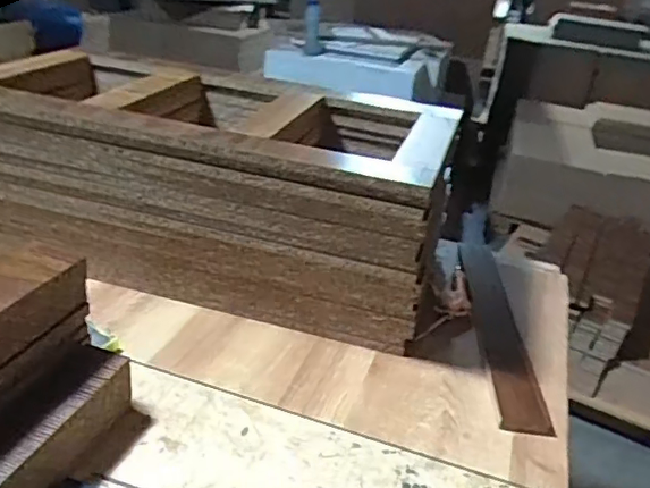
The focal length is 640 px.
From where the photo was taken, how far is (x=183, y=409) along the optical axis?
76.9cm

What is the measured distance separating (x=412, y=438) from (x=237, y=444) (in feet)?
0.683

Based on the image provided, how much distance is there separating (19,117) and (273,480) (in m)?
0.603

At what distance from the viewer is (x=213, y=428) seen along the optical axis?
2.449ft

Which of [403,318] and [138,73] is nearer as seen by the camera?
[403,318]

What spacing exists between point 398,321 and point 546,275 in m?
0.431

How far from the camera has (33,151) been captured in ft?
2.972

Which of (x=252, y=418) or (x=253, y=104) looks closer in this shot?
(x=252, y=418)

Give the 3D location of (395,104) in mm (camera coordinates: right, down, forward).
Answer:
(120, -238, 1091)

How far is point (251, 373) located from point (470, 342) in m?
0.334

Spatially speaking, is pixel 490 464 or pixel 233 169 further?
pixel 233 169

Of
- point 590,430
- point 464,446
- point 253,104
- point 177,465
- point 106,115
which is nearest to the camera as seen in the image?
point 177,465

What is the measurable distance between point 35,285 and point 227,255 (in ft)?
1.003

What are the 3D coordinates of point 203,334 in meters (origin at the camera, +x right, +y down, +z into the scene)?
(-0.175, 0.130, 0.912)

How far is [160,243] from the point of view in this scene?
0.929 metres

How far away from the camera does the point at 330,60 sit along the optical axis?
8.700ft

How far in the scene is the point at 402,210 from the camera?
0.796 metres

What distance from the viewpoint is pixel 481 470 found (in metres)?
0.732

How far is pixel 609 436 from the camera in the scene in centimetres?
199.8

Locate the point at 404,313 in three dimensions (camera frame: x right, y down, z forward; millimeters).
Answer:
(109, 95, 873)

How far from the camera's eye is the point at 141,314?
0.937m

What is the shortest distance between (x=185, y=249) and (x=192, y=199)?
3.35 inches

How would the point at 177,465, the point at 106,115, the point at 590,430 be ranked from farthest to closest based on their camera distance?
the point at 590,430 → the point at 106,115 → the point at 177,465
